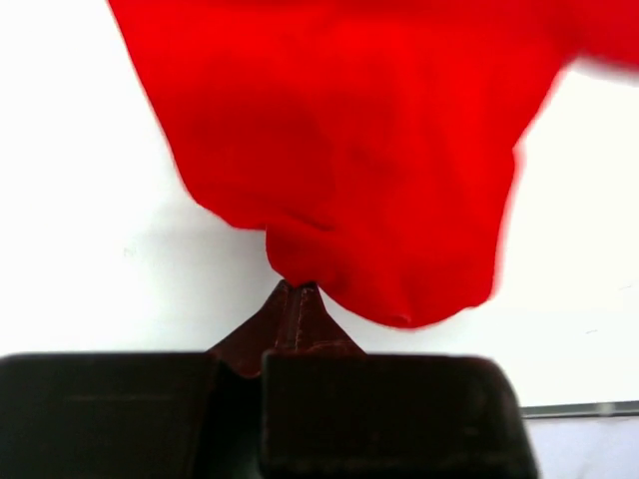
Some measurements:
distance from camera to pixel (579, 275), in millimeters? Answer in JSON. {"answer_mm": 230}
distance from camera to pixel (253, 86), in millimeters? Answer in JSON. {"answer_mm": 170}
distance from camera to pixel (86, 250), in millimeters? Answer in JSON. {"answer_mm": 202}
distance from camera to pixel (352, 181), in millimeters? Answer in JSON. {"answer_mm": 190}
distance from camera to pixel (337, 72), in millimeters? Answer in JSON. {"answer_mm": 169}
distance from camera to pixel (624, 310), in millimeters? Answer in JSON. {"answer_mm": 245}
